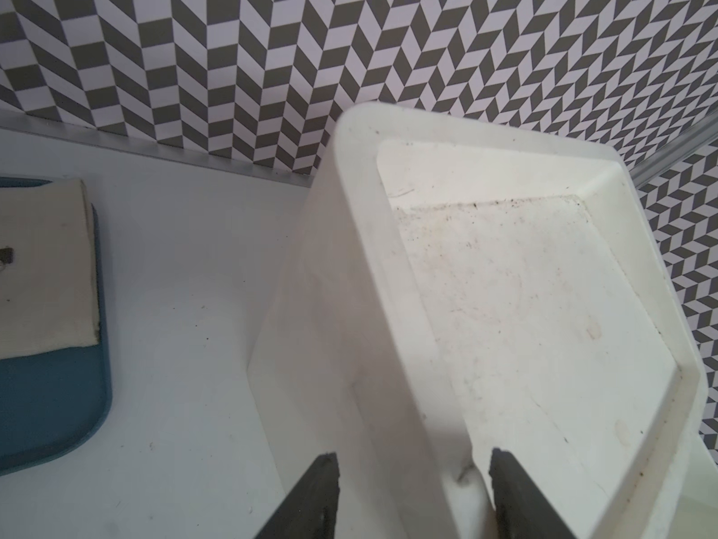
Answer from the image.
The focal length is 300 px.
In this wrist-cam shot, is the blue tray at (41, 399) on the left or the right side of the fingers?
A: right B: left
-> B
Suppose you drive the end effector forward by 2.1 in. Would you still come up short of the blue tray?
A: No B: Yes
-> B
